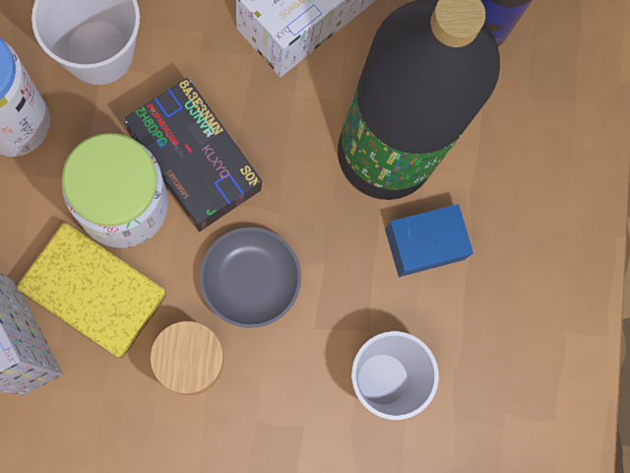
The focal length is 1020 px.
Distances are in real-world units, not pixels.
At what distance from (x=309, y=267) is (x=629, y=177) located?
0.993ft

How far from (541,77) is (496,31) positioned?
0.08 meters

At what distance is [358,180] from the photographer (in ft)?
2.88

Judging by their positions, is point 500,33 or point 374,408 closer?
point 374,408

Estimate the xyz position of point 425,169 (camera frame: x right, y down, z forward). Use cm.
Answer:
(8.8, -5.3, 81.3)

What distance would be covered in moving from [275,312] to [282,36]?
0.23m

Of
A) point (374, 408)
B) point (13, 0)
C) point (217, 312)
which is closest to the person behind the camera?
point (374, 408)

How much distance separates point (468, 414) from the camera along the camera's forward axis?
2.870 ft

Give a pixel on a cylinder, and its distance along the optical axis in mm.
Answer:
[187,358], 813 mm

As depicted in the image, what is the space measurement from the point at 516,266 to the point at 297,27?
0.926 feet

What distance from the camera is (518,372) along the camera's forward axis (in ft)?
2.90

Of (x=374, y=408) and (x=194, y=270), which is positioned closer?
(x=374, y=408)

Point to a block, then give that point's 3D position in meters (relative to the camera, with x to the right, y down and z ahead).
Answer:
(428, 240), at (0.096, 0.004, 0.863)

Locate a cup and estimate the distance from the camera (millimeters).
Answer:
(89,35), 907 millimeters

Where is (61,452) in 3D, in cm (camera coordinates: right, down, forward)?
(-20.9, 17.8, 84.4)

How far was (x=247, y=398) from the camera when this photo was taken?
86.4 centimetres

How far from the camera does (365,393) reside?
86.8 centimetres

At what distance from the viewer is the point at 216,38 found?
920 millimetres

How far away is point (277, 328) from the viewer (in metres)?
0.88

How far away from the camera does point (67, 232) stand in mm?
853
